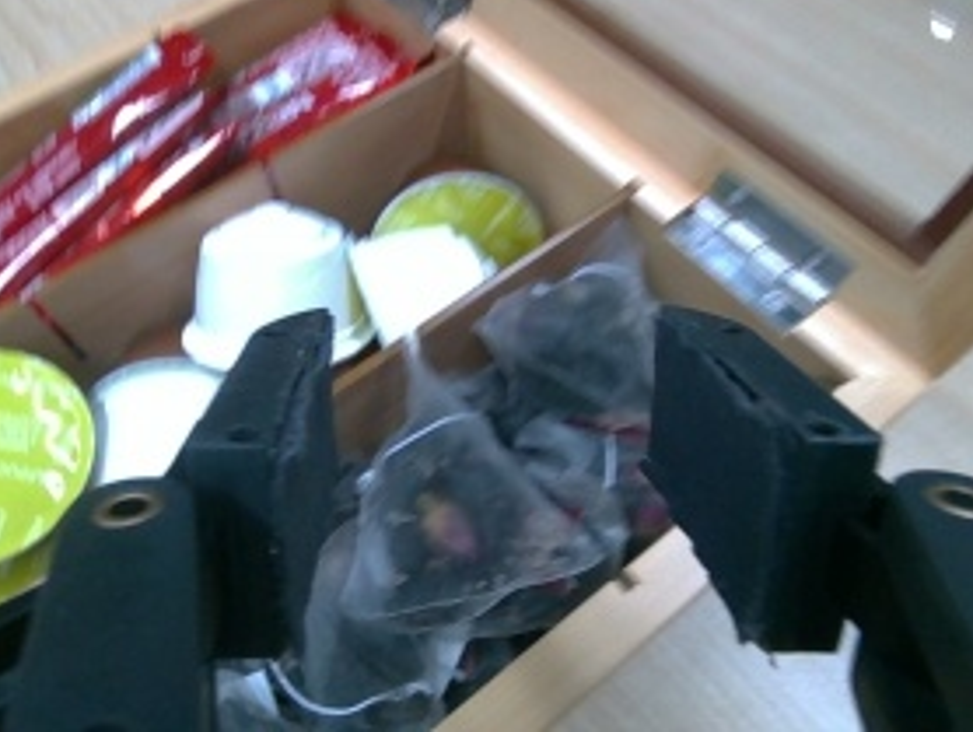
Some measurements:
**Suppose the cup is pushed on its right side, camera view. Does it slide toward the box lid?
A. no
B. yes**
A

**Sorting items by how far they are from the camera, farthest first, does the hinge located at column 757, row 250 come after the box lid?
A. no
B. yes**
B

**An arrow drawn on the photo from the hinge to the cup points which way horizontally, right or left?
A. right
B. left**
B

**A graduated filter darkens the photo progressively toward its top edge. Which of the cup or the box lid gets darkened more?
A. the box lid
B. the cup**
A

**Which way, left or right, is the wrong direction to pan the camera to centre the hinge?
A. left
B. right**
A

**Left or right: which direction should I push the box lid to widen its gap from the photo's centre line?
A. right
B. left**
A

